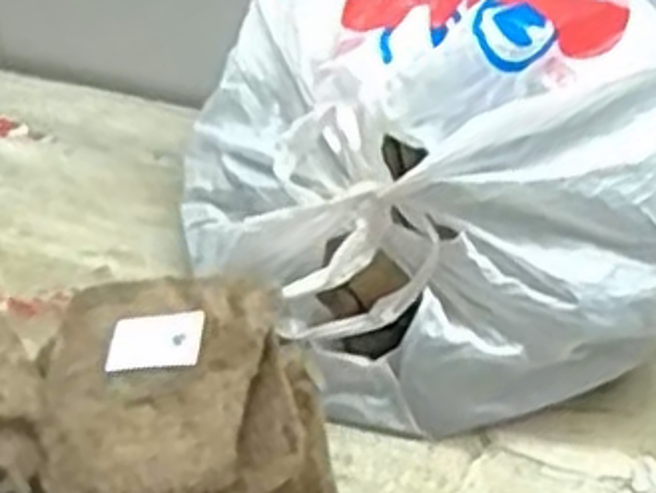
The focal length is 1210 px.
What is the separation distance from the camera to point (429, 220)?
2.002 ft

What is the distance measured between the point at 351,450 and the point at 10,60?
489mm

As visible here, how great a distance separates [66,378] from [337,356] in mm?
148

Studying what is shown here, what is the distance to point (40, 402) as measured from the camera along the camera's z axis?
526 millimetres

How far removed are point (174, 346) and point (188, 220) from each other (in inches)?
7.56

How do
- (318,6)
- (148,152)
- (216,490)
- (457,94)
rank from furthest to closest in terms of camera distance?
1. (148,152)
2. (318,6)
3. (457,94)
4. (216,490)

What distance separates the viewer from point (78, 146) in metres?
0.84

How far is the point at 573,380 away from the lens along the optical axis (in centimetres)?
62.9

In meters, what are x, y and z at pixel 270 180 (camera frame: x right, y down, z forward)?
(-0.032, -0.037, 0.680)

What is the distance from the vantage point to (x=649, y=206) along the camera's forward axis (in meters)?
0.60

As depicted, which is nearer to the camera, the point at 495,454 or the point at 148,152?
the point at 495,454

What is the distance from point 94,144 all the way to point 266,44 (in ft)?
0.55

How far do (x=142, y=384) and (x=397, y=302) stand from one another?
0.15 m

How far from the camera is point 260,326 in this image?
53.9 centimetres

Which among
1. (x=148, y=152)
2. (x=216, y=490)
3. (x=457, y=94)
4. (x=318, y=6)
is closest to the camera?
(x=216, y=490)

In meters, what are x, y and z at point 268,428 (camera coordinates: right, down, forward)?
(-0.025, 0.077, 0.517)

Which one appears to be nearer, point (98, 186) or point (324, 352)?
point (324, 352)

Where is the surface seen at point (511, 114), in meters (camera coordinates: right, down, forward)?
(0.092, -0.066, 0.605)

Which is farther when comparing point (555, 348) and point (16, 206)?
point (16, 206)

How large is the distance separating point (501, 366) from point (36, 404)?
22.4 centimetres

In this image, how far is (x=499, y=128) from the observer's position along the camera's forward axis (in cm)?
60.4

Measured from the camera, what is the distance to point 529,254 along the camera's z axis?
23.84 inches

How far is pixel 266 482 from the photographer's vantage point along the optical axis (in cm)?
50.6
